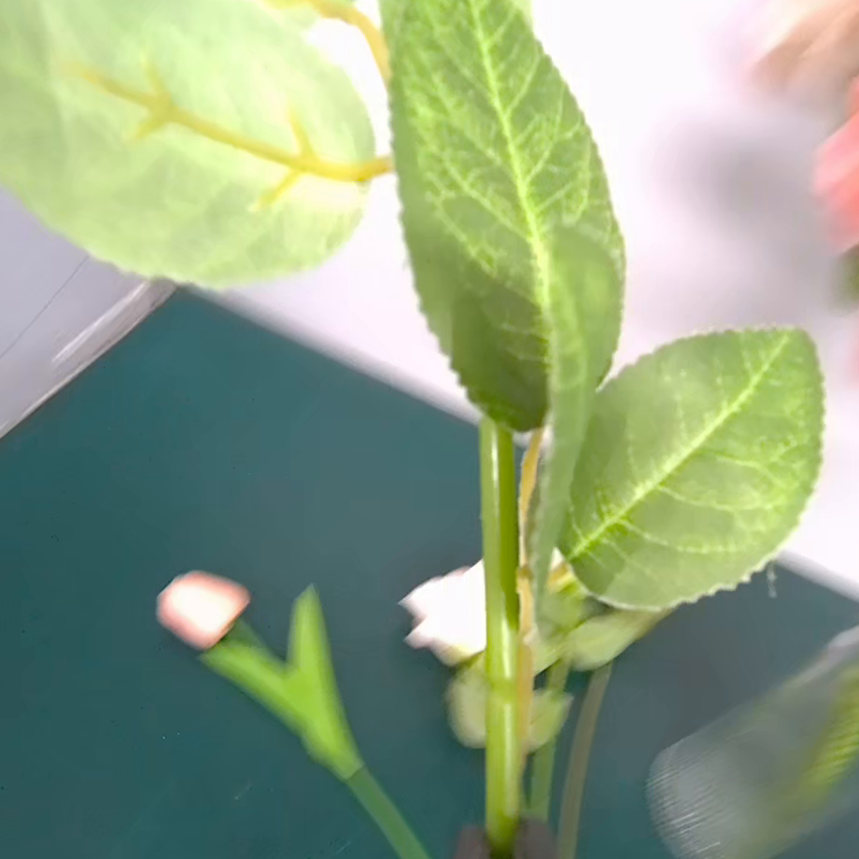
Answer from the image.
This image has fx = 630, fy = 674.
Q: narrower than 10 cm, the small pink bud? Answer yes or no.
A: Yes
Q: For this image, determine the depth of the small pink bud. Use cm. Round it.
A: The small pink bud sits about 42 cm away.
